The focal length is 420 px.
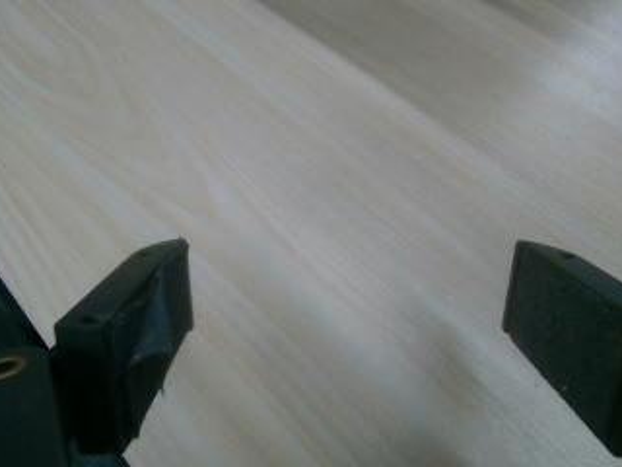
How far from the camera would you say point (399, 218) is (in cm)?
14.0

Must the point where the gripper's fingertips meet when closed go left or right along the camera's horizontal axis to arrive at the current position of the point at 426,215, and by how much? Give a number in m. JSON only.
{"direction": "right", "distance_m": 0.030}

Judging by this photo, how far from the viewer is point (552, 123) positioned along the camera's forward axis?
0.156m

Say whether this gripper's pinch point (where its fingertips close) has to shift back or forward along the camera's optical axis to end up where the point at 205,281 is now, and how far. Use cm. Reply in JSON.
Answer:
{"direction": "forward", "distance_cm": 1.9}

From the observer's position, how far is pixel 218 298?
129 mm

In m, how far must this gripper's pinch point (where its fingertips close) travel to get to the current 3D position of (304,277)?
0.023

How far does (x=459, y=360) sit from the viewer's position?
121 mm

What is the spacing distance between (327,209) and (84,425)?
9.5 centimetres

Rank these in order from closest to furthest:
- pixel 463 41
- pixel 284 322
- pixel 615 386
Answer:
pixel 615 386 < pixel 284 322 < pixel 463 41

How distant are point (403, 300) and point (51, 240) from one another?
0.381ft

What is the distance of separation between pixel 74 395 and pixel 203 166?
0.099 meters

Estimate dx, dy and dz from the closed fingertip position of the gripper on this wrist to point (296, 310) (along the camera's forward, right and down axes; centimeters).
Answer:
(1.5, -1.2, 1.5)

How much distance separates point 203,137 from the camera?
0.155m

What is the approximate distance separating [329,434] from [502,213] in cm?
8.9

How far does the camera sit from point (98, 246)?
0.451ft

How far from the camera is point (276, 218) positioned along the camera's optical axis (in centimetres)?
14.0

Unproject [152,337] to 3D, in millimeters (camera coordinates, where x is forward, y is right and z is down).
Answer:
(77, -29, 19)

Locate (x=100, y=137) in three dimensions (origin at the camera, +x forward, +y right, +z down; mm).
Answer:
(156, -79, -36)

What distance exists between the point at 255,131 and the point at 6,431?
0.124m

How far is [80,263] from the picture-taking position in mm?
135

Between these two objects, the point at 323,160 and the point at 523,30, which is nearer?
the point at 323,160

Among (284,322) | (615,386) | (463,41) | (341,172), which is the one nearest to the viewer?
(615,386)

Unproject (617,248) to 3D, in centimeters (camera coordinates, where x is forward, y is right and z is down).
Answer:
(13.4, 9.8, 0.5)

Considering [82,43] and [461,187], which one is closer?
[461,187]

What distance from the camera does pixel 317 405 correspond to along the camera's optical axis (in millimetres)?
116

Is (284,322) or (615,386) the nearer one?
(615,386)

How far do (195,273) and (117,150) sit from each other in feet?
0.192
